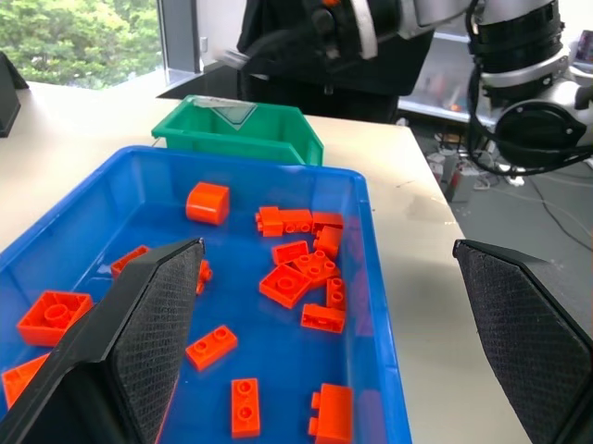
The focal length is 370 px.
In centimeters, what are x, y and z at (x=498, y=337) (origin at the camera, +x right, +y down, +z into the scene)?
(4.4, 2.4, 7.9)

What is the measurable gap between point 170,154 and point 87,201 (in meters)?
0.091

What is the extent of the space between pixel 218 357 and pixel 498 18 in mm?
320

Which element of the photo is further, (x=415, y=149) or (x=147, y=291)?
(x=415, y=149)

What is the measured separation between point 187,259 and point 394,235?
31.4cm

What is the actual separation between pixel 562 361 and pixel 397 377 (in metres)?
0.124

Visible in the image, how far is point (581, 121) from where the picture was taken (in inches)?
10.99

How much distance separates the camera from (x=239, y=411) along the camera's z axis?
0.195 meters

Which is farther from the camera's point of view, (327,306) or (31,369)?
(327,306)

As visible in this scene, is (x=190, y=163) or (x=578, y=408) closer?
(x=578, y=408)

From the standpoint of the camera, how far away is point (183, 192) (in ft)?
1.187

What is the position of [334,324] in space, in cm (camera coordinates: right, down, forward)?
(2.8, 6.9, 25.4)

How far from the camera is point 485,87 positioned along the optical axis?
309 mm

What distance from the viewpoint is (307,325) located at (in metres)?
0.257

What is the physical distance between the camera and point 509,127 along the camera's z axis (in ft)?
1.011

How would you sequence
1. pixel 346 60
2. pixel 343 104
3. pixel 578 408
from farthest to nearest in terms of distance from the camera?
pixel 343 104
pixel 346 60
pixel 578 408

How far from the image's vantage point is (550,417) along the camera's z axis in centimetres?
6.4

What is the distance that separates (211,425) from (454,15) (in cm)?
33.0

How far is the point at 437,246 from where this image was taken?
0.371 metres

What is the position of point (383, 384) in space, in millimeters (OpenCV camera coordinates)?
(41, 75, 171)

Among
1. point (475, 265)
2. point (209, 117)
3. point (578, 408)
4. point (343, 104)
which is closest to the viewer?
point (578, 408)

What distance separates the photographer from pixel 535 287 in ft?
0.226

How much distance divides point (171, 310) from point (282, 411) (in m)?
0.159
